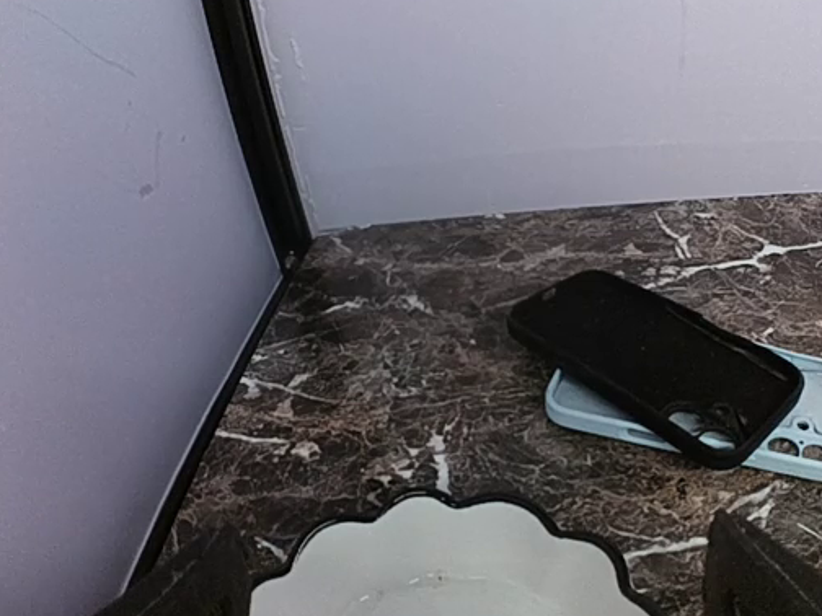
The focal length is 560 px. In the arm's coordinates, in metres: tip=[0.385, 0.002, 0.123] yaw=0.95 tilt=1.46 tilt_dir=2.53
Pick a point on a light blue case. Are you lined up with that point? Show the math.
Light blue case: pixel (813, 442)
Where the gripper would land if it went straight down: below the picture
Offset right in the picture ≈ 0.145 m
Offset up in the picture ≈ 0.093 m
Picture right, in the arm's axes = (cos(yaw), sin(yaw)) = (cos(0.95), sin(0.95)) = (0.582, 0.813)
Picture up, in the arm's axes = (-sin(yaw), cos(yaw)) = (-0.813, 0.582)
Move = offset right · picture right + offset up · picture up = 0.145 · (0.582, 0.813) + 0.093 · (-0.813, 0.582) = (0.009, 0.172) m
Goal = tip + move = (0.385, 0.002) + (0.009, 0.172) = (0.394, 0.174) m
Length of the move = √(0.009² + 0.172²) = 0.172 m
Lined up (within 0.02 m)? 0.172 ≥ 0.02, so no
